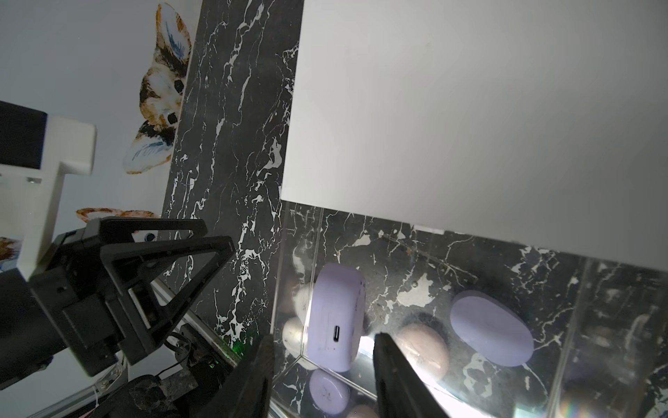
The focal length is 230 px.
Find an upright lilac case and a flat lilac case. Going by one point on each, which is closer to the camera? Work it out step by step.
Upright lilac case: at (334, 318), depth ≈ 16.8 cm
Flat lilac case: at (491, 327), depth ≈ 18.8 cm
Compare the depths: 16.8 < 18.8
Closer to the camera: upright lilac case
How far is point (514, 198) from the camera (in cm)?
8.6
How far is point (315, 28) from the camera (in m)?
0.124
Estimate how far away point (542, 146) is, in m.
0.082
